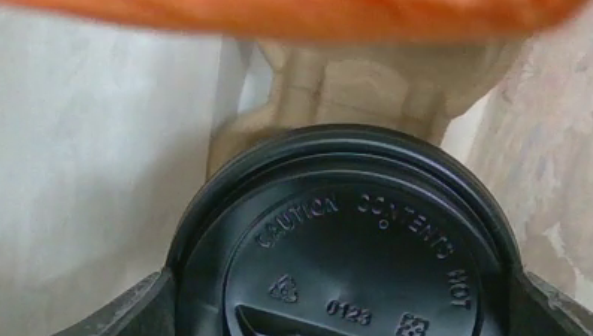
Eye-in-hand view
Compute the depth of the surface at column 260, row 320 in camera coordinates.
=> Maybe 14.4 cm.
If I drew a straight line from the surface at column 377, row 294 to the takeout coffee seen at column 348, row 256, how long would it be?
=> I get 1.1 cm.
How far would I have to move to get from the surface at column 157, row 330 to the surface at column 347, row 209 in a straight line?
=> Around 4.5 cm, point to point.
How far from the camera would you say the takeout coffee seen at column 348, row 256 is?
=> I'd say 14.0 cm.
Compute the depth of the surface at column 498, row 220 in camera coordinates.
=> The surface at column 498, row 220 sits about 13.4 cm away.
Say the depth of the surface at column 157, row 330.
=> Approximately 12.7 cm.
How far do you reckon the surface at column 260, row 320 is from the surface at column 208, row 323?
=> Somewhere around 1.2 cm.
